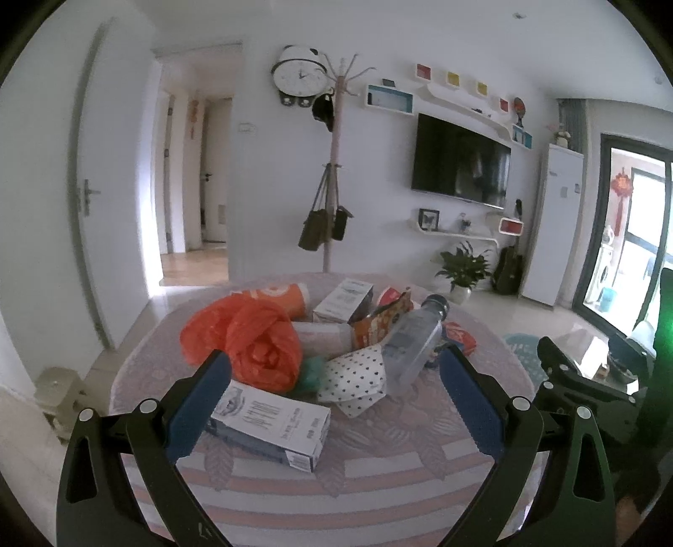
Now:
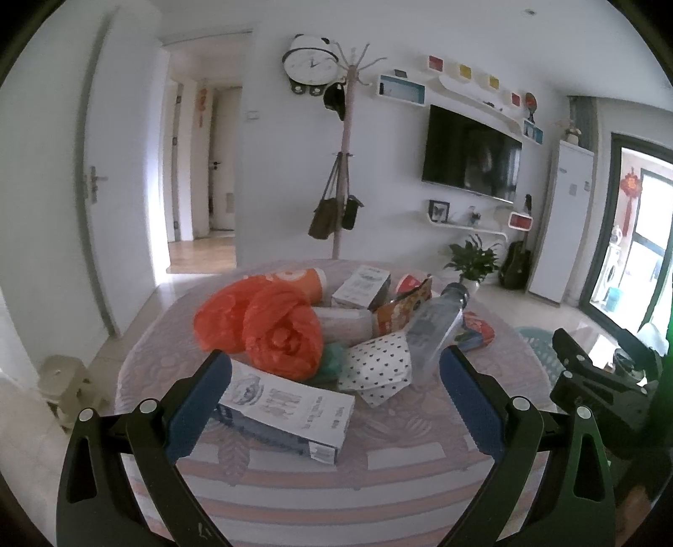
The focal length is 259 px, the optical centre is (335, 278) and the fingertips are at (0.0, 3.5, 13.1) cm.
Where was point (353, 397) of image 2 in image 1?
[328, 409]
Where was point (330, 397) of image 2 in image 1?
[307, 409]
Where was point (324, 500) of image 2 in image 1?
[303, 505]
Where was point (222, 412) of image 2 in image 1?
[208, 422]
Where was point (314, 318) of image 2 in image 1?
[293, 334]
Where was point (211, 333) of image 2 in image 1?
[197, 348]
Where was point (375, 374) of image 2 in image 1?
[352, 386]
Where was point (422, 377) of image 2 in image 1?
[400, 388]
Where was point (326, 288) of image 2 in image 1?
[308, 302]
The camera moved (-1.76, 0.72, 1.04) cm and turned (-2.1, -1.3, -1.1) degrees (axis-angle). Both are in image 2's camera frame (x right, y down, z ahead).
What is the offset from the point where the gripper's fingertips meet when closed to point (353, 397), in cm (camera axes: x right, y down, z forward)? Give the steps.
Same point in image 1: (328, 409)
Lens distortion: too large to triangulate
Depth by eye ≈ 19.6 cm
Right of the camera ≈ 1.5 cm
Down from the camera ≈ 9.7 cm
Offset = (right, down, depth) - fingertips = (1.5, 9.7, 19.6) - (0.0, 3.5, 13.1) = (1.5, 6.2, 6.5) cm
Between the fingers? no
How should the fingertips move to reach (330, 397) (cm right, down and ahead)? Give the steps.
Same point in image 1: (307, 409)
Lens distortion: too large to triangulate
Depth by eye ≈ 19.2 cm
Right of the camera ≈ -0.4 cm
Down from the camera ≈ 9.5 cm
Offset = (right, down, depth) - fingertips = (-0.4, 9.5, 19.2) - (0.0, 3.5, 13.1) = (-0.4, 6.0, 6.1) cm
Between the fingers? no
